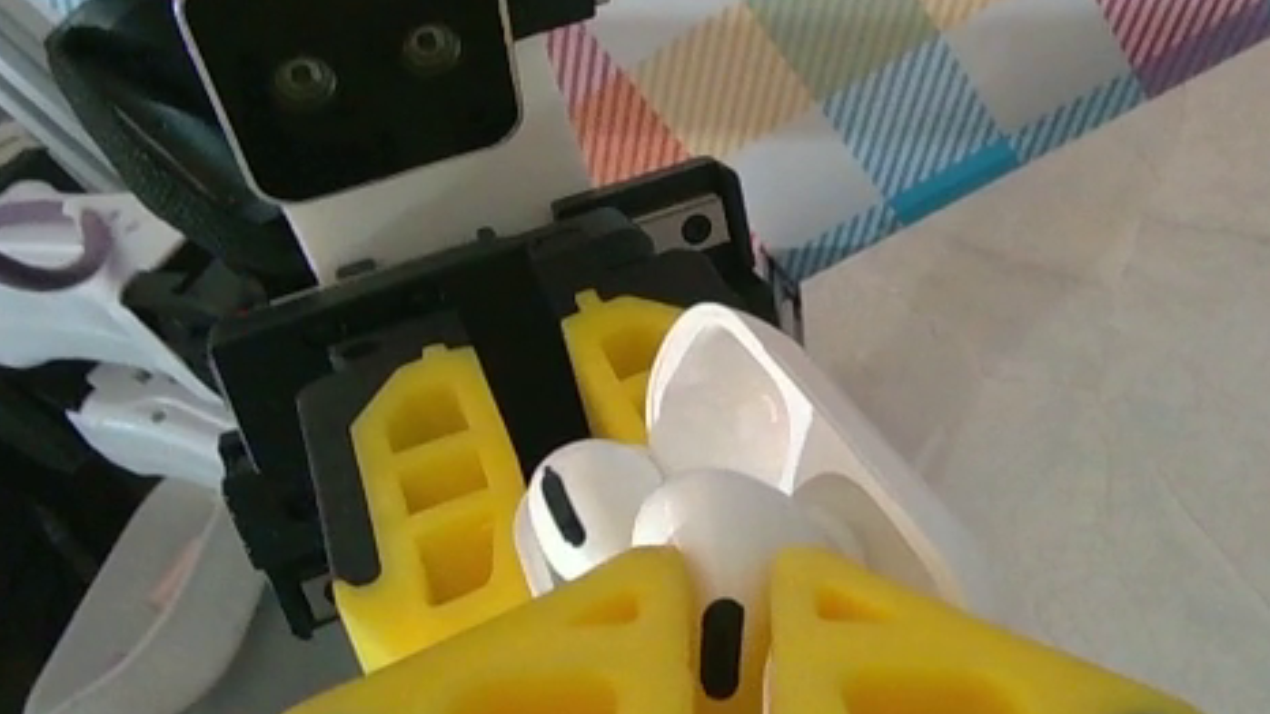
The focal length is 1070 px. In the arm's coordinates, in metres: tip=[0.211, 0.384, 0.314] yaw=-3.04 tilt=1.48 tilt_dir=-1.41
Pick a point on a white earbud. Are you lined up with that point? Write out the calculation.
White earbud: pixel (592, 489)
Going straight down, the gripper lands at: (732, 612)
Offset right in the image ~ -0.016 m
Offset up in the image ~ 0.021 m
Image right, in the arm's axes = (cos(yaw), sin(yaw)) = (cos(-3.04), sin(-3.04)) = (-0.995, -0.101)
Image up, in the arm's axes = (-sin(yaw), cos(yaw)) = (0.101, -0.995)
Move = offset right * image right + offset up * image up = -0.016 * (-0.995, -0.101) + 0.021 * (0.101, -0.995) = (0.018, -0.019) m
Target = tip + move = (0.211, 0.384) + (0.018, -0.019) = (0.229, 0.365) m
Length of the move = sqrt(0.018**2 + (-0.019)**2) = 0.026 m
Lined up (within 0.02 m)? 0.026 >= 0.02, so no
